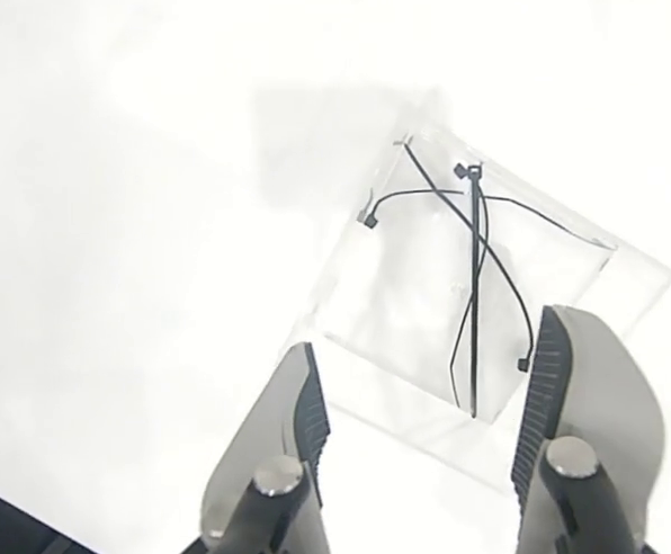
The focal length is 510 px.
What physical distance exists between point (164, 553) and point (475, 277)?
0.202 meters

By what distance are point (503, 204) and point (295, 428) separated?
0.388ft

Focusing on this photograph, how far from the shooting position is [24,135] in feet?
0.685

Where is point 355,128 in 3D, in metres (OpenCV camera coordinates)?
(0.009, -0.050, 0.184)

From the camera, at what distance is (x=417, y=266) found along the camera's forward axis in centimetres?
19.0

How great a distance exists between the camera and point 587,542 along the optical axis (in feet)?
0.211

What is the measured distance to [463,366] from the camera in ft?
0.641

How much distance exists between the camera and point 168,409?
0.227 metres

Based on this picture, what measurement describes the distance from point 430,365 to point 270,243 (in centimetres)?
7.8

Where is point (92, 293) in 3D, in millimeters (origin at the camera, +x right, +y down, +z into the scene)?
(-93, 9, 220)

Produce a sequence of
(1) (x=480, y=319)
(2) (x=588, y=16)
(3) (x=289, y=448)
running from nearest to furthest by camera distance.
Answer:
(3) (x=289, y=448) < (2) (x=588, y=16) < (1) (x=480, y=319)

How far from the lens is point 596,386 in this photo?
0.089 metres

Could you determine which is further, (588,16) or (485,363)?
(485,363)

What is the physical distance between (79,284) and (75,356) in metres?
0.032

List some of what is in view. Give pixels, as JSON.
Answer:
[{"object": "clear plastic box", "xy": [635, 273]}]

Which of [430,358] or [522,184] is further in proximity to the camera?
[430,358]

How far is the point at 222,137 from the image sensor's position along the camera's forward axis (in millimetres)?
194

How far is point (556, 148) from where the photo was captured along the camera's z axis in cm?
17.0
